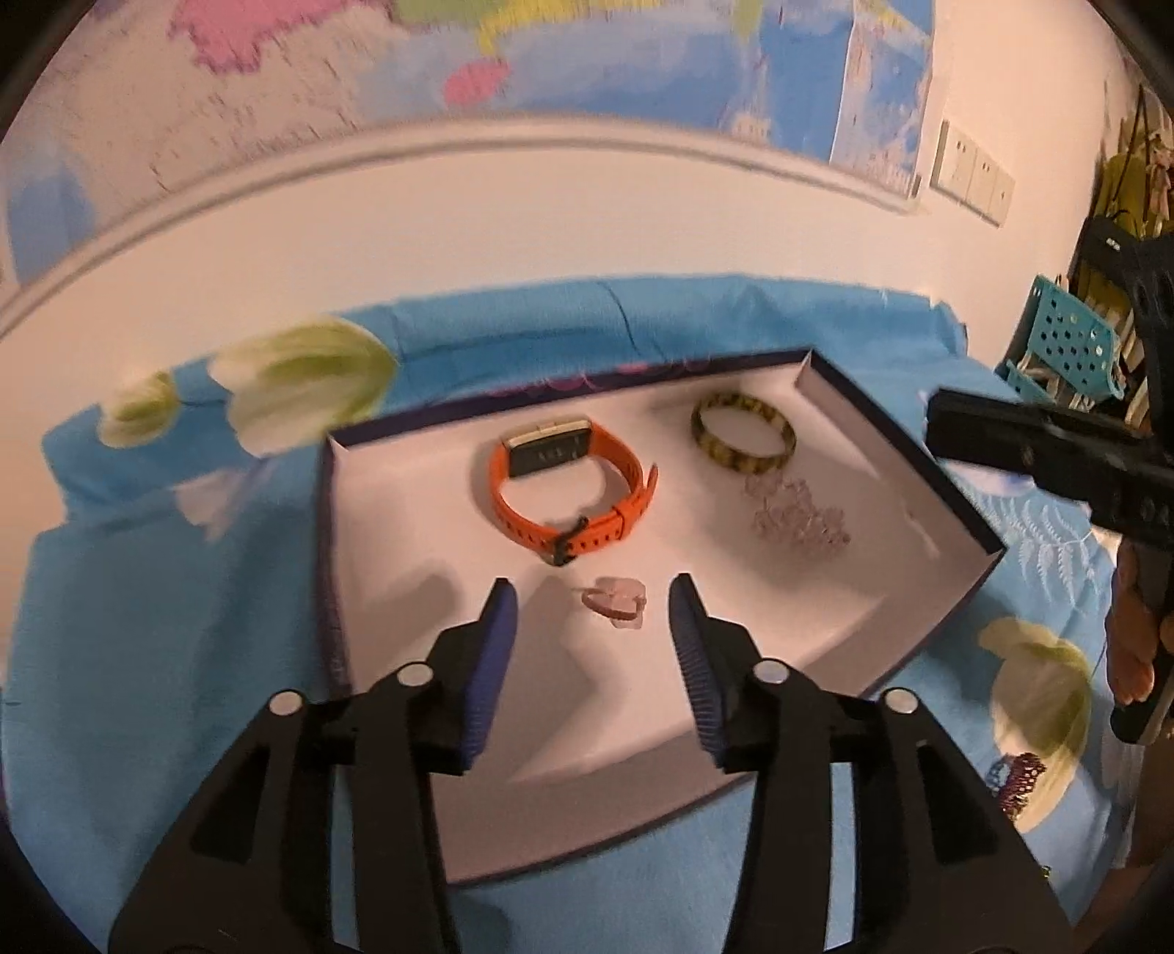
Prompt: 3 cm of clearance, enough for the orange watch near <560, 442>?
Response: no

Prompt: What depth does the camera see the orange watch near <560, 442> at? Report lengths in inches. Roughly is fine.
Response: 8 in

